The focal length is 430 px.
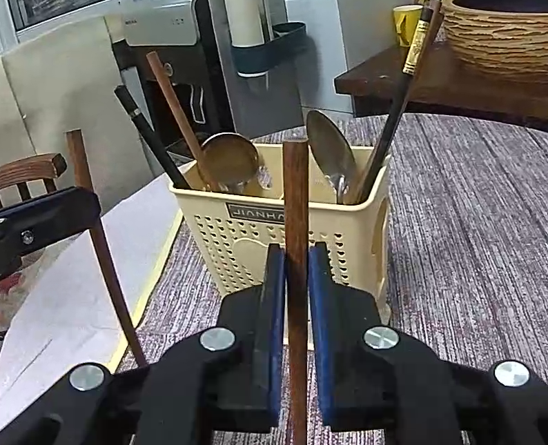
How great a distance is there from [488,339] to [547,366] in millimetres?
57

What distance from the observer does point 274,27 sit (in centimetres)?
93.3

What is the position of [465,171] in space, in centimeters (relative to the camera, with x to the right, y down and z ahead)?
(24.4, -5.9, 50.1)

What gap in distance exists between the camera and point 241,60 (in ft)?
2.80

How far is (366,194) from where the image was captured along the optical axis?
270 mm

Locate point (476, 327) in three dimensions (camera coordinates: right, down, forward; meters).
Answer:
(0.164, 0.093, 0.317)

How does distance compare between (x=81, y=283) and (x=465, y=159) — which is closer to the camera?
(x=81, y=283)

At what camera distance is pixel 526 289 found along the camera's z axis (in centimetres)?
33.1

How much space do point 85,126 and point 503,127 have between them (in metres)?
0.96

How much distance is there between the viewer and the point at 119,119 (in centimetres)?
107.9

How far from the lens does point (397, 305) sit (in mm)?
362

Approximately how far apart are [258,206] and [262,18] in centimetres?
67.4

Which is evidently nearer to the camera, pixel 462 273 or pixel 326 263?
pixel 326 263

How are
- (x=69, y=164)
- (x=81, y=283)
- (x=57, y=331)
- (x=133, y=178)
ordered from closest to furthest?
(x=57, y=331)
(x=81, y=283)
(x=69, y=164)
(x=133, y=178)

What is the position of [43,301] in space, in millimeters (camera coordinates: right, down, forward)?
(-271, 103, 447)

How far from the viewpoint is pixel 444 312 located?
1.120 ft

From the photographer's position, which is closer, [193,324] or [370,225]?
[370,225]

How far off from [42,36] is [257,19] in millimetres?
544

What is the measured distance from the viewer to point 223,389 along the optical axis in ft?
0.25

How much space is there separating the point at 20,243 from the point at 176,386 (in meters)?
0.10

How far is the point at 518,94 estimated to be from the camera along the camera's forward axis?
0.65m

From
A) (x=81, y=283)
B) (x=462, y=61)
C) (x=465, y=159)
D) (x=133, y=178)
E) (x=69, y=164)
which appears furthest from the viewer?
(x=133, y=178)

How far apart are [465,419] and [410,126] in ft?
2.02
